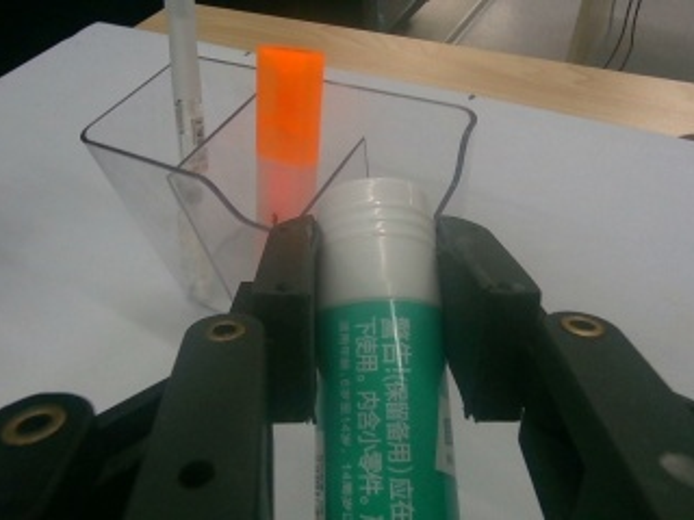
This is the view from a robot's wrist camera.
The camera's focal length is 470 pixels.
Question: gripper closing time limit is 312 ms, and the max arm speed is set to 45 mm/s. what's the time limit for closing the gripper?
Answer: the gripper closing time limit is 312 ms.

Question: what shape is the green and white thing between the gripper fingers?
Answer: a cylinder

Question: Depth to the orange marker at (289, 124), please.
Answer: ~17.0 centimeters.

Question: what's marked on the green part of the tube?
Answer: it has white chinese characters printed on it.

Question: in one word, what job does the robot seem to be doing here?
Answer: sorting

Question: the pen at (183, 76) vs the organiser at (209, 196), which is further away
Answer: The pen.

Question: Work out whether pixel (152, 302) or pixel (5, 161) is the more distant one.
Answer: Pixel (5, 161).

